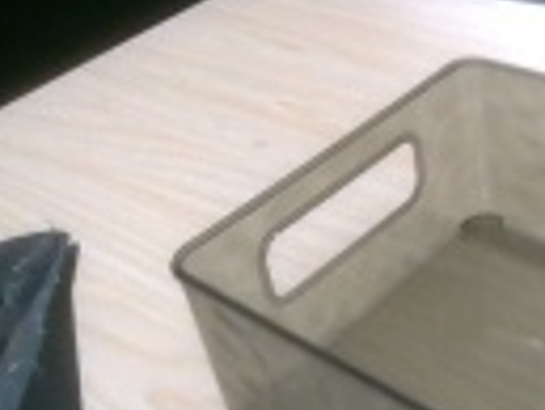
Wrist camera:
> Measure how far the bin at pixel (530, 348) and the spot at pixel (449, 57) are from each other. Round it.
My estimate is 0.24 m.
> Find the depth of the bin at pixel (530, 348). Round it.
Around 0.33 m.
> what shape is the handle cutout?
It's an elongated slot with angled, rounded corners.
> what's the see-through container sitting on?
a light wood-grain surface
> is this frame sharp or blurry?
It's blurry, with soft edges and little fine detail.
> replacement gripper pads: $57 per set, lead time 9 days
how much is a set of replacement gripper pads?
A set costs $57.
